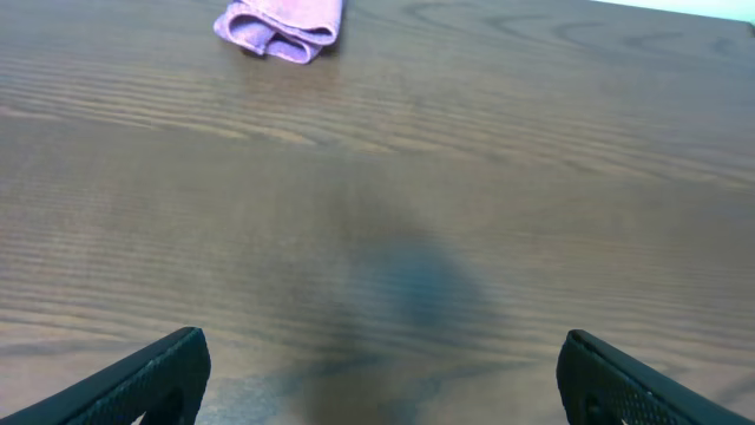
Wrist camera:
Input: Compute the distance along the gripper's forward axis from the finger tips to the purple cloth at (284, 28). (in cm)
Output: 34.0 cm.
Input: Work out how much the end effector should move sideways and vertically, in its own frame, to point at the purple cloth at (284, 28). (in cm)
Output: 9.3 cm left / 7.0 cm up.
